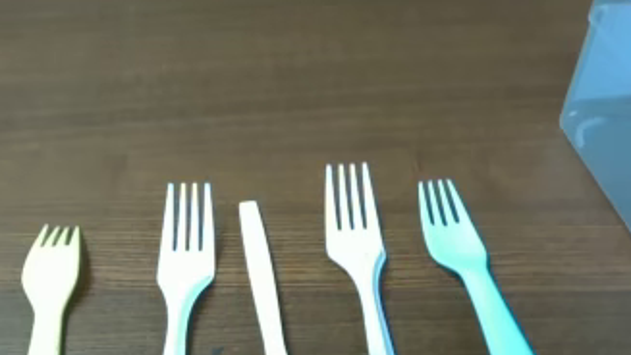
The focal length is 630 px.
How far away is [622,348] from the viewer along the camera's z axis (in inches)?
10.68

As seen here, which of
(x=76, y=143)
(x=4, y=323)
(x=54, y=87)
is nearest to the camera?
(x=4, y=323)

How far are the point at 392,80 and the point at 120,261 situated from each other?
21.9 cm

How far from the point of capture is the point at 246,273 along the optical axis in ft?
0.952

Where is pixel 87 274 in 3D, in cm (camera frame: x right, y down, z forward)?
(-10.8, 4.6, 28.3)

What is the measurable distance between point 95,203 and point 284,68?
16.8 centimetres

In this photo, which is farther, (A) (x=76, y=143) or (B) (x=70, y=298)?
(A) (x=76, y=143)

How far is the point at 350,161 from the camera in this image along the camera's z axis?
357mm

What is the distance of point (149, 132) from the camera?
371mm

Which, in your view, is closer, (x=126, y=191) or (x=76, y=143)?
(x=126, y=191)

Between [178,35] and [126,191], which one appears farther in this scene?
[178,35]

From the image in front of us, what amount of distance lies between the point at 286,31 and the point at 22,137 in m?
0.205

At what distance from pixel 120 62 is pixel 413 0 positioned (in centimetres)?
23.1

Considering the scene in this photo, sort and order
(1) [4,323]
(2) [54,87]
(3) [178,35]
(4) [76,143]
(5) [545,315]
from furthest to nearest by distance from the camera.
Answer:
(3) [178,35] > (2) [54,87] > (4) [76,143] > (5) [545,315] > (1) [4,323]

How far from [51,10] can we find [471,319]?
0.404 metres

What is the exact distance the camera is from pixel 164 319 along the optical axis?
266mm

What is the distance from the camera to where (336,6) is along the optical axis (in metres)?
0.501

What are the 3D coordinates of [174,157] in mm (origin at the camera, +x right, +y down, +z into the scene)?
(-81, -12, 354)

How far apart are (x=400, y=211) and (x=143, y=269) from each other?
0.435 ft

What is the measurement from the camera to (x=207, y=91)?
407 millimetres

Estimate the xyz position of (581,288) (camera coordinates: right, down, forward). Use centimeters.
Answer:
(11.7, 5.0, 29.5)

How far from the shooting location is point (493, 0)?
1.683ft

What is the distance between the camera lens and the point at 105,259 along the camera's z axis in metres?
0.291
